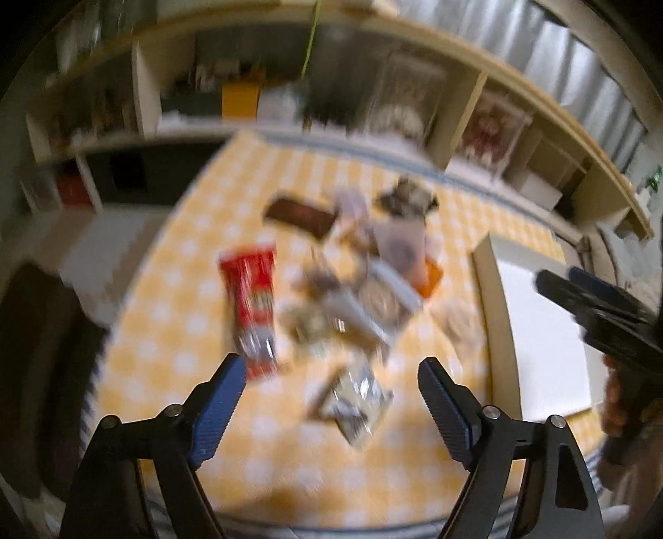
[request] The red packet located at column 250, row 307 and the silvery packet located at column 352, row 398: distance?
[reply] 12.4 cm
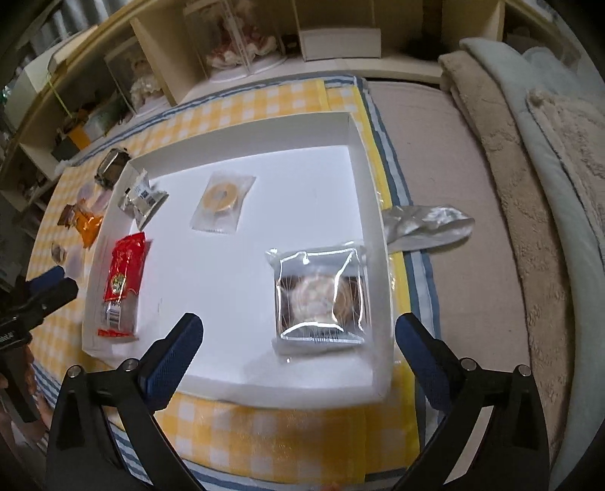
[request] Pixel column 106, row 250 and the silver square pack located at column 321, row 298: distance?
[reply] 26.0 cm
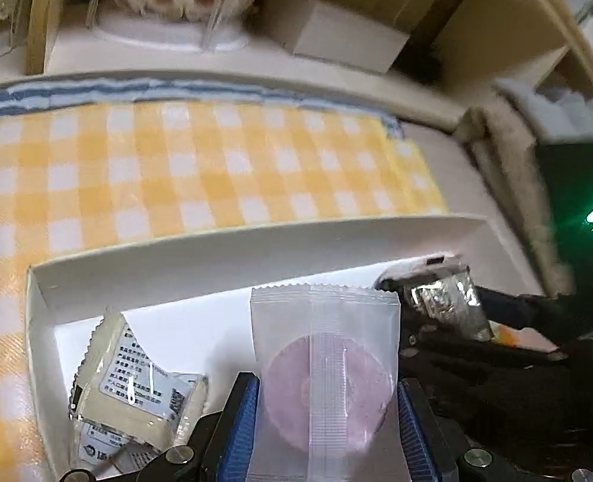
[request] Pixel column 325, row 153 and pixel column 190, row 19: distance?
[reply] 16.7 cm
